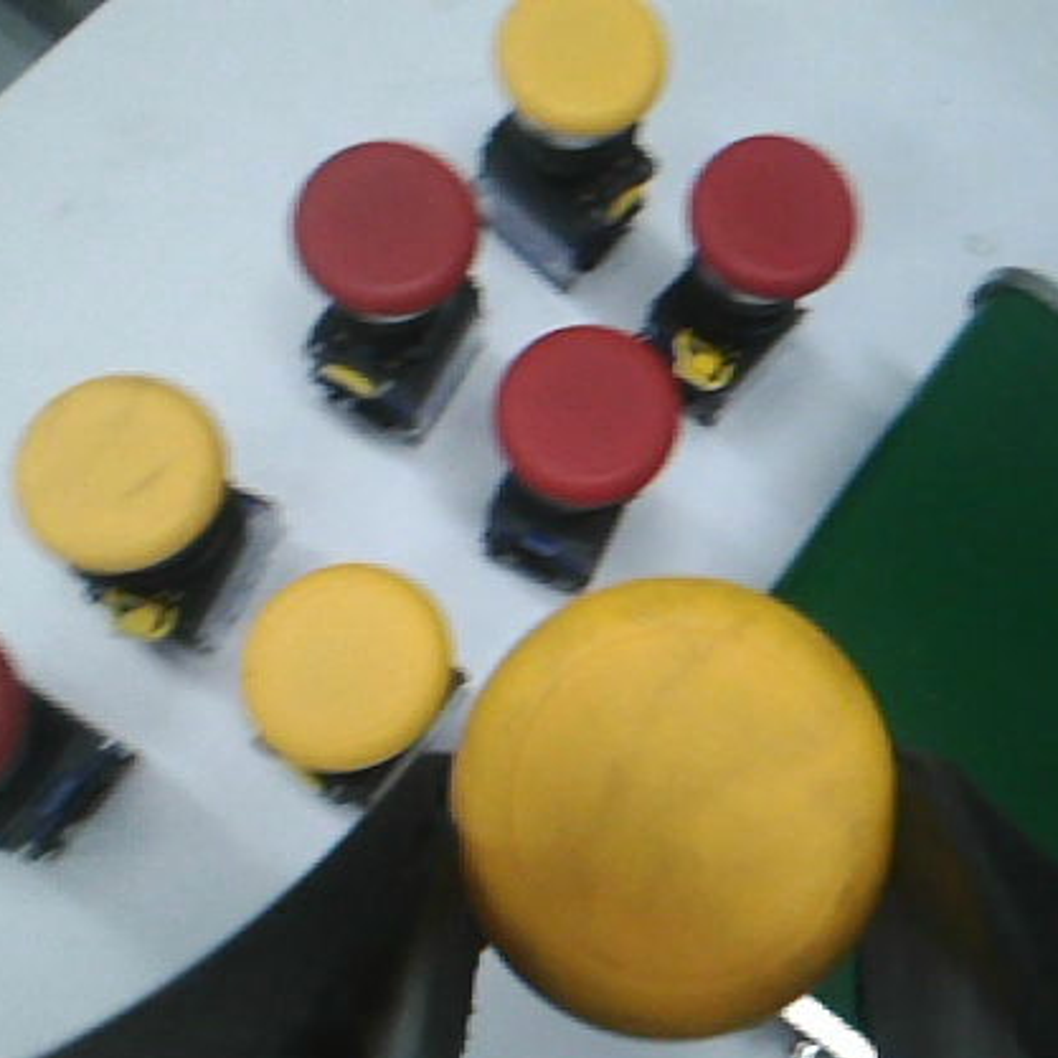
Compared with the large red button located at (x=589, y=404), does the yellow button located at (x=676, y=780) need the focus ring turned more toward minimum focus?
yes

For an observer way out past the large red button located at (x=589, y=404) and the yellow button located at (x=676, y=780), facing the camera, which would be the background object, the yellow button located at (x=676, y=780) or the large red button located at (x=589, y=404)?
the yellow button

